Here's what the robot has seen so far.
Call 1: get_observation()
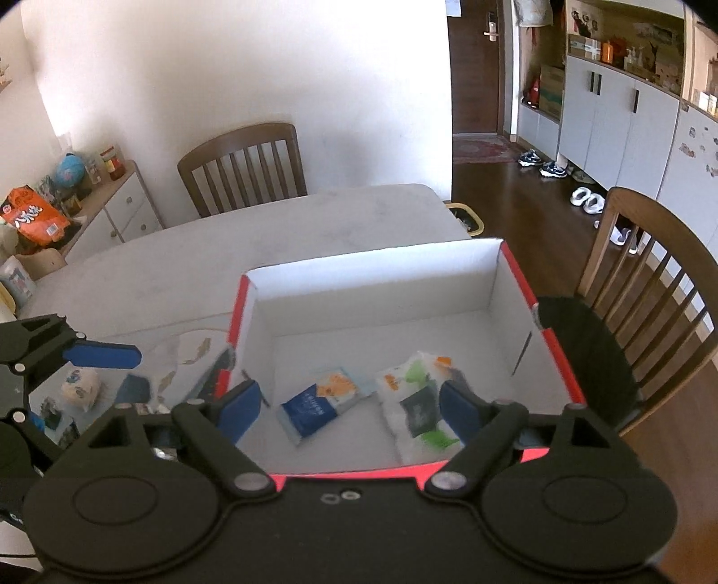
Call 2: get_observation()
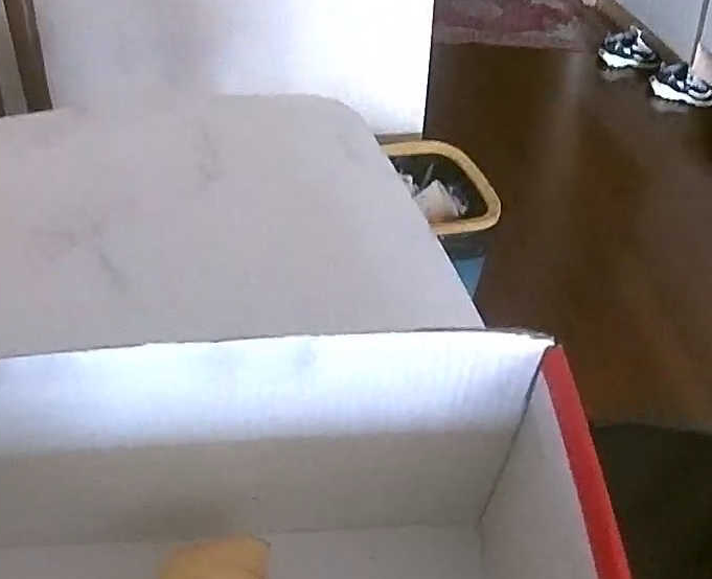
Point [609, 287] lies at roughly 165 centimetres from the camera.
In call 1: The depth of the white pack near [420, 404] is 30 centimetres.
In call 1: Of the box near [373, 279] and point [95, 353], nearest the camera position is point [95, 353].
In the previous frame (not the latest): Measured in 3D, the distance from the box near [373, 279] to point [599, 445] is 31 centimetres.
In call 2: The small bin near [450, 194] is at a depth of 137 centimetres.
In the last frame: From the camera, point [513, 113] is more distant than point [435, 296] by 173 centimetres.
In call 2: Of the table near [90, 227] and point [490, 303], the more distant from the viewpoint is point [490, 303].
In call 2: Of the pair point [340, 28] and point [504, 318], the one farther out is point [504, 318].
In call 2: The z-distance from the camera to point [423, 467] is 28 centimetres.
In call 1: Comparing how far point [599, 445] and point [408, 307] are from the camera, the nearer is point [599, 445].
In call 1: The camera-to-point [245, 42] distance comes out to 85 centimetres.
